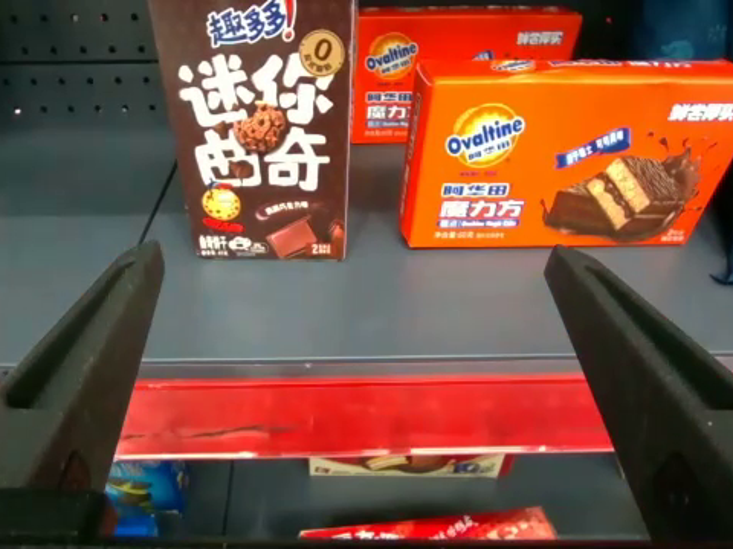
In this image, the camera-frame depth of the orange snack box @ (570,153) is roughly 0.271m.
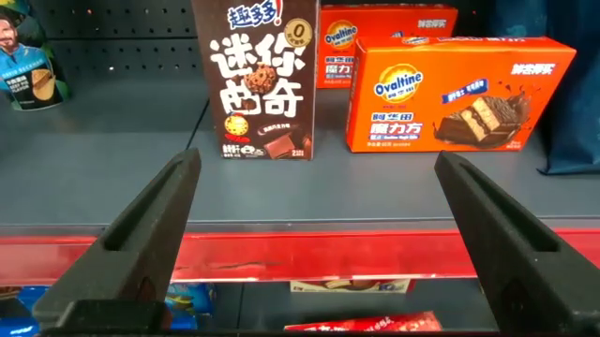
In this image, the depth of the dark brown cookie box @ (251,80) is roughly 0.243m.
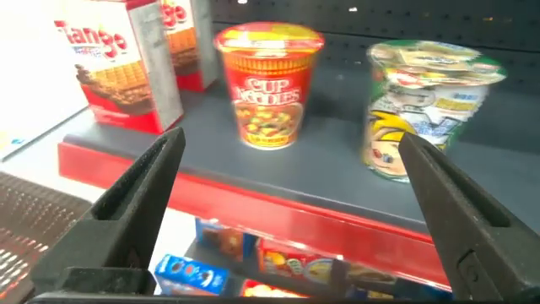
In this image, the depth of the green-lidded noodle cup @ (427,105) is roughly 0.190m.
